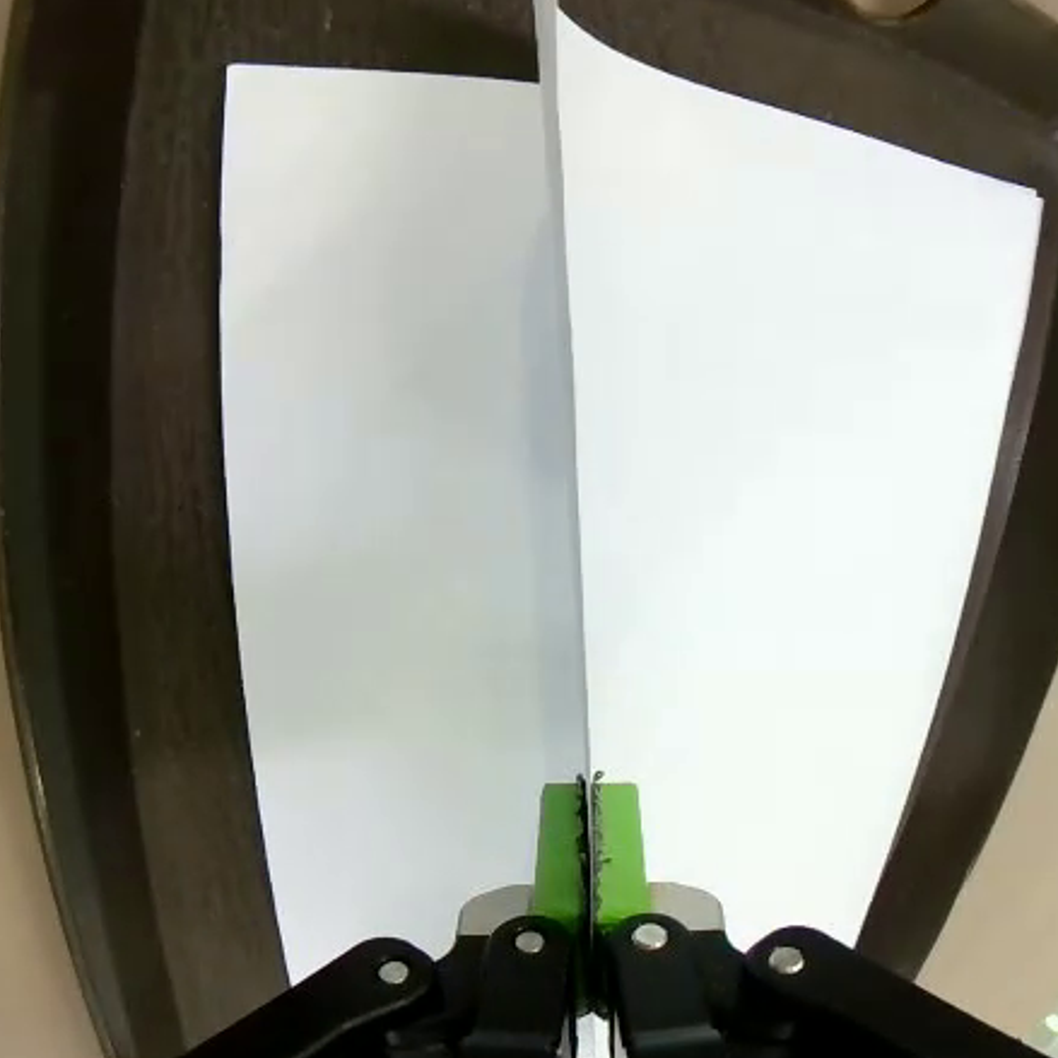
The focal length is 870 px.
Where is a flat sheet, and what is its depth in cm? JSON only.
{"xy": [389, 509], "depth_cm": 17.5}
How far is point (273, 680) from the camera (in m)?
0.18
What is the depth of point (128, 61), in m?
0.12
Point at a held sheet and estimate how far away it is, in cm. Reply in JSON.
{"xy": [798, 483], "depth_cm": 21.5}
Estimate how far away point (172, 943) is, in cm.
19.4
